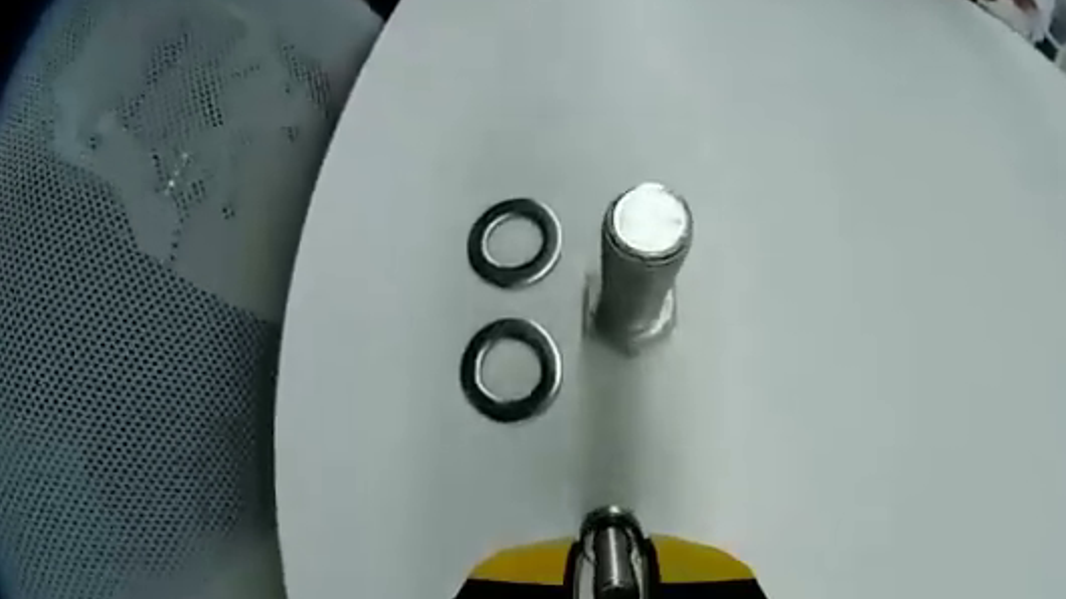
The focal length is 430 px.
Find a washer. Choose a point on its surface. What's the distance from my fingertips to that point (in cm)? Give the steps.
Where the fingertips would meet: at (624, 527), depth ≈ 12.8 cm
Washer: at (507, 330), depth ≈ 14.9 cm
Ahead = object depth - fingertip depth = 14.9 - 12.8 = 2.1 cm
Right of the fingertips ≈ -4.0 cm
Down from the fingertips ≈ -6.4 cm
Distance = √(ahead² + right² + down²) = √(2.1² + (-4.0)² + (-6.4)²) = 7.8 cm
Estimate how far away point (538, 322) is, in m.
0.151
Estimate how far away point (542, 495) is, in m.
0.141
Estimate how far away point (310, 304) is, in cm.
15.7
